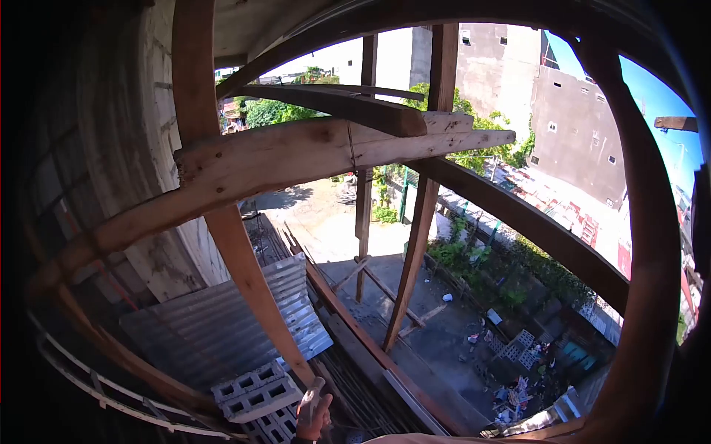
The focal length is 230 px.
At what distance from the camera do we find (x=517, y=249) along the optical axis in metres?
4.302

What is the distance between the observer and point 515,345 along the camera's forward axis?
323.3 centimetres

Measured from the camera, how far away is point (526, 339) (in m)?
3.075

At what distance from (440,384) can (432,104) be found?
1.665 meters

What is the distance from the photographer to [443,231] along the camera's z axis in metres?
6.500

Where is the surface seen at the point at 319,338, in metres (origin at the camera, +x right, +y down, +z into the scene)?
(-0.289, 0.785, 1.379)

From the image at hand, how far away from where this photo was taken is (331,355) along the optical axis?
4.406ft

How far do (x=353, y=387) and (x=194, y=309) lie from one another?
103.4 centimetres

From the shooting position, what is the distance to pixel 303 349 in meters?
1.309

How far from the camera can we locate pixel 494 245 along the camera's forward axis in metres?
4.896

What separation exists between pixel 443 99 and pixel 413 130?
34.1 cm

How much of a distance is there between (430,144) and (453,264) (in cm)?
571.6

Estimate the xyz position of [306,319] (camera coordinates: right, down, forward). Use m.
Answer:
(-0.375, 0.649, 1.387)

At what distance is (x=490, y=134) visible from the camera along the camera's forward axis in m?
0.704

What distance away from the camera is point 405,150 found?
1.659 ft

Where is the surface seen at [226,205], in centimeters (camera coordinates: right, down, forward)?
(-23.1, -2.9, 33.4)

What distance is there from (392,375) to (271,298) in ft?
3.441

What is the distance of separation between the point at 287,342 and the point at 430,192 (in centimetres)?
70.6
